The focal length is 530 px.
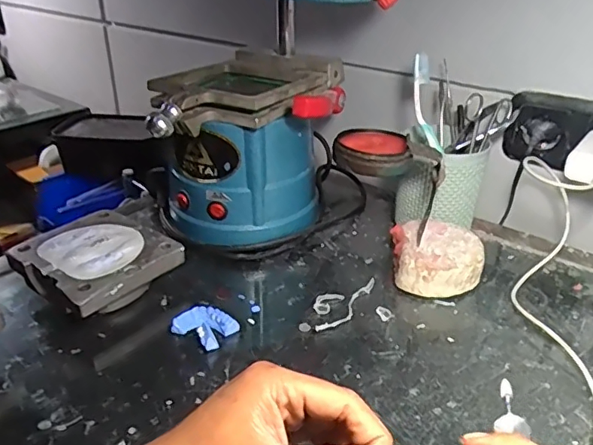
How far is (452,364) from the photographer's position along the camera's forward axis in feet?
1.448

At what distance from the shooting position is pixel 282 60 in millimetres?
649

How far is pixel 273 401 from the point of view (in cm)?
27.4

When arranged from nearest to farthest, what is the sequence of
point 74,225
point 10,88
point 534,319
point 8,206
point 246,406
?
1. point 246,406
2. point 534,319
3. point 74,225
4. point 8,206
5. point 10,88

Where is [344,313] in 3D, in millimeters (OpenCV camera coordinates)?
(44, 84, 493)

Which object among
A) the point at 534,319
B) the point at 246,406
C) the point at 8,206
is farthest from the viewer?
the point at 8,206

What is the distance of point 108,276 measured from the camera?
47.7 cm

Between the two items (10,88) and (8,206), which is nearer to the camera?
(8,206)

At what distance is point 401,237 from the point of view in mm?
551

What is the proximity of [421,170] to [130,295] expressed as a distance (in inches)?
12.62

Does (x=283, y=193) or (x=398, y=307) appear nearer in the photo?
(x=398, y=307)

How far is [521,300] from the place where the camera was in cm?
51.4

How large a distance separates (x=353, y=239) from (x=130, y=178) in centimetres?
41.0

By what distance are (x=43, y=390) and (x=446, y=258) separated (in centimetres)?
36.2

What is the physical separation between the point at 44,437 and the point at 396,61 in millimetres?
557

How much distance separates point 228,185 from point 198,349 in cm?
17.7

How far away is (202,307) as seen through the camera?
1.596 ft

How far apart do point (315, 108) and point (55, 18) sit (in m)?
1.018

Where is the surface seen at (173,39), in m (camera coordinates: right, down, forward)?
(-0.251, -0.373, 1.088)

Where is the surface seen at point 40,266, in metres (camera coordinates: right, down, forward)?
(-0.236, 0.041, 0.494)

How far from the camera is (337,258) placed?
588 millimetres

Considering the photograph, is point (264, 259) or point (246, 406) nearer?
point (246, 406)

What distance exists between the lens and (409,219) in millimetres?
575
